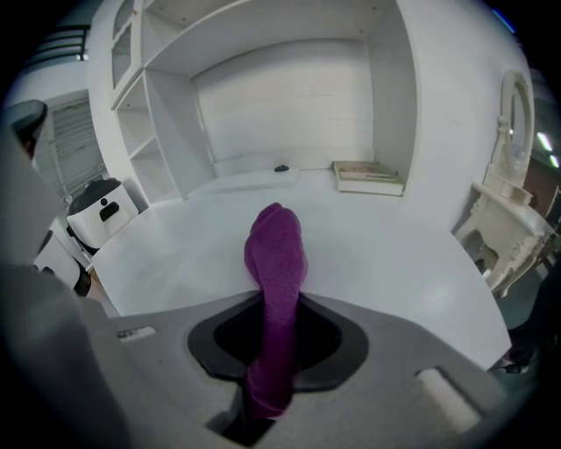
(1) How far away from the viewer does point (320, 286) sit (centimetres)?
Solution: roughly 12.7 cm
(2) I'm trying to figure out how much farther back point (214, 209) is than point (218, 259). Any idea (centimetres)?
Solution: roughly 13.4 cm
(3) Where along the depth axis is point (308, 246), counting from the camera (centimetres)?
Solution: roughly 17.3 cm
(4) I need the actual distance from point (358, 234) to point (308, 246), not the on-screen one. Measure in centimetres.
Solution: roughly 7.7 cm
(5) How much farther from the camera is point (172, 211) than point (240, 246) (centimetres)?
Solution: roughly 16.1 cm
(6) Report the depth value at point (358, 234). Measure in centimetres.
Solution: roughly 17.7 cm
